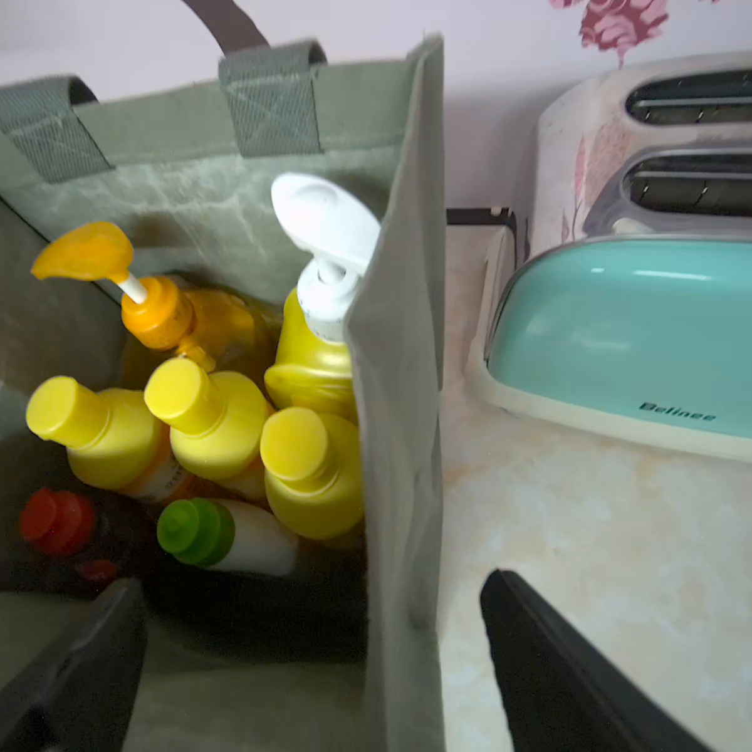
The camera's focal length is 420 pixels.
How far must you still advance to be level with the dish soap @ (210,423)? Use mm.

107

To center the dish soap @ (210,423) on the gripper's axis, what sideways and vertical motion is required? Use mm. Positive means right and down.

-52, 28

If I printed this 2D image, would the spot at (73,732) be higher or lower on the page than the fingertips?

lower

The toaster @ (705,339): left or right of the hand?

right

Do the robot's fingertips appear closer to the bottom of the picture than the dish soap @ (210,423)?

yes

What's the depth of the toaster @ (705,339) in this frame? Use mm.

234

